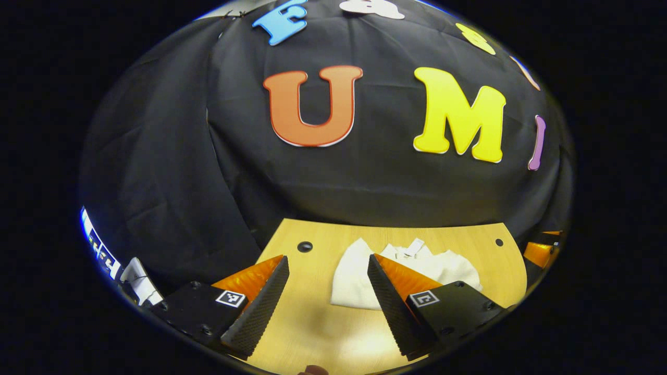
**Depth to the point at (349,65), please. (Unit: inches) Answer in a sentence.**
I'd say 15.5 inches.

